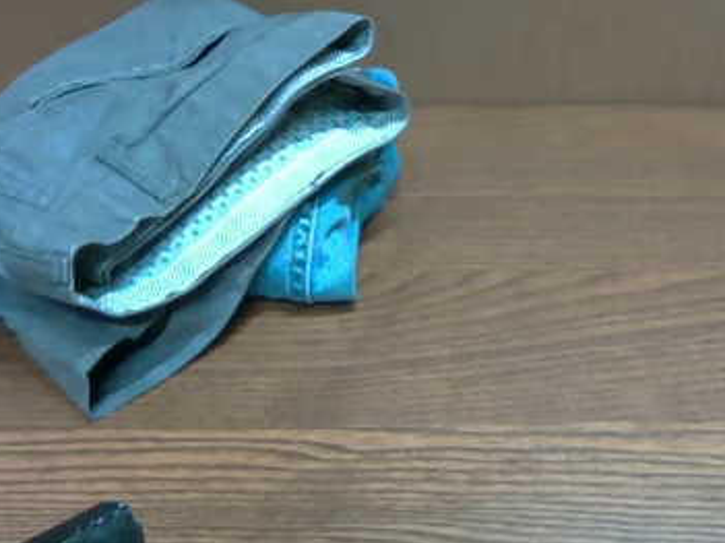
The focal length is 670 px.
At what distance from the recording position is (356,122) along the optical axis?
39.3 centimetres

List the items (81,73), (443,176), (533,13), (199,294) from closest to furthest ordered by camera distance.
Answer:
(199,294) → (81,73) → (443,176) → (533,13)

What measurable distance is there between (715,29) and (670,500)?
1.478 ft

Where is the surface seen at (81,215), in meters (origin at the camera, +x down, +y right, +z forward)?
(-0.025, -0.127, 0.331)

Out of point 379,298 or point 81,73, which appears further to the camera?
point 81,73

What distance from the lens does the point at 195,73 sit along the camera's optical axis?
381mm

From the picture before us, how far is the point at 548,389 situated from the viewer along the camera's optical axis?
1.057 feet

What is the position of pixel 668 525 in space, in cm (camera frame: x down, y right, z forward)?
(10.4, 12.5, 25.4)

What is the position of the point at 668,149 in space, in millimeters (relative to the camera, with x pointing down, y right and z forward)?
(-100, 247, 518)

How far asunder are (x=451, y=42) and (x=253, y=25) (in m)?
0.232

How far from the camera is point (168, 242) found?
0.352 m

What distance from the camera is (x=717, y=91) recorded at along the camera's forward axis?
577mm

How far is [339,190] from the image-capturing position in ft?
1.282

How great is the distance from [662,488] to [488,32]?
0.424 m

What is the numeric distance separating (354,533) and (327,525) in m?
0.012

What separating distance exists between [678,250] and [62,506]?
361 mm

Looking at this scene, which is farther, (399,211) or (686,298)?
(399,211)

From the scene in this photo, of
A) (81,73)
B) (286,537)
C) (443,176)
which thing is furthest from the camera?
(443,176)

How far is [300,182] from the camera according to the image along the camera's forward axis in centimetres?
36.8

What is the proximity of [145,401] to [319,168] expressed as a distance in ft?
0.485

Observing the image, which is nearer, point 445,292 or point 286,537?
point 286,537

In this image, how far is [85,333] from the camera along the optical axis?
32.9 cm

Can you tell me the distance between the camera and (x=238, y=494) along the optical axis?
0.956 ft
